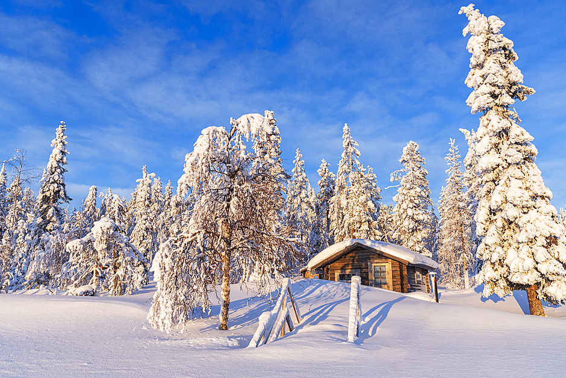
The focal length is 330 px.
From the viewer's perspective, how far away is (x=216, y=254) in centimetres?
1088

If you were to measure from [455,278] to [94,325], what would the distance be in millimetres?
46288

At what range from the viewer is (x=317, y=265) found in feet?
93.1

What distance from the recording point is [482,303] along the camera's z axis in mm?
22609

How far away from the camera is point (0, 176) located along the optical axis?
4382cm

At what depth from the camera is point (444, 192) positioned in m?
50.5

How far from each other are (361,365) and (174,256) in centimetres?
652

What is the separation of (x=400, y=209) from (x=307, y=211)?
1221cm

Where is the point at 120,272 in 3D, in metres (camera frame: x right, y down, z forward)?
(-9.77, 5.02, 20.04)

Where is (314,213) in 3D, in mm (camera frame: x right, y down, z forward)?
(4313, 3493, 46036)

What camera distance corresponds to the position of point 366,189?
1457 inches

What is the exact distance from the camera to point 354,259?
27944 mm

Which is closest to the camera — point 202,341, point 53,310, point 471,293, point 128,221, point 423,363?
point 423,363

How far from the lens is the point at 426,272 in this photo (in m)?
29.6

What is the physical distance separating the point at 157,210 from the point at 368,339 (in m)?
55.5

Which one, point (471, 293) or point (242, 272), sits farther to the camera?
point (471, 293)

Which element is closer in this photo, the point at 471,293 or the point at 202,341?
the point at 202,341

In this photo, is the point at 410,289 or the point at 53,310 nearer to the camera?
the point at 53,310

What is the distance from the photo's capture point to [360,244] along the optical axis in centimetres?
2663

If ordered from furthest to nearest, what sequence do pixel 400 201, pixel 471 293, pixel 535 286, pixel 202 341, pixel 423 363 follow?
pixel 400 201 > pixel 471 293 > pixel 535 286 > pixel 202 341 > pixel 423 363

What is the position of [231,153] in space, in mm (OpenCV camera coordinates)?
(-1724, -1175, 11103)

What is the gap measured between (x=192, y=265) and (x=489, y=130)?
1585 cm

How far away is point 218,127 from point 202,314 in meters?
6.82
